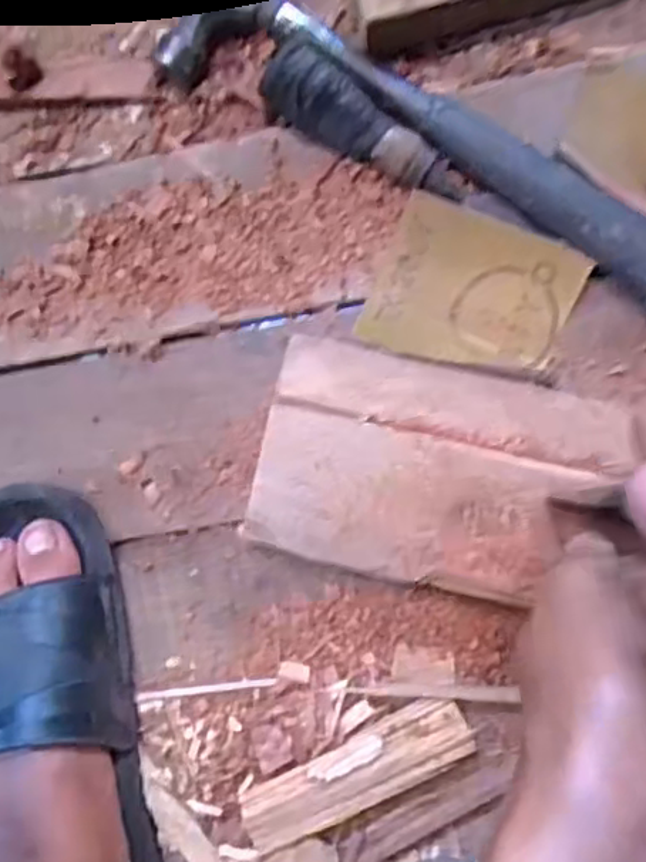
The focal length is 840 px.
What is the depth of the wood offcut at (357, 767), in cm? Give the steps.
Opposite edges: (247, 833), (464, 717)
Actual span ~ 13.0 cm
Span in the image = sqrt((464 - 247)**2 + (833 - 717)**2) = 246 px
Depth = focal length * actual span / span in the image = 840 * 13.0 / 246 = 44.4 cm
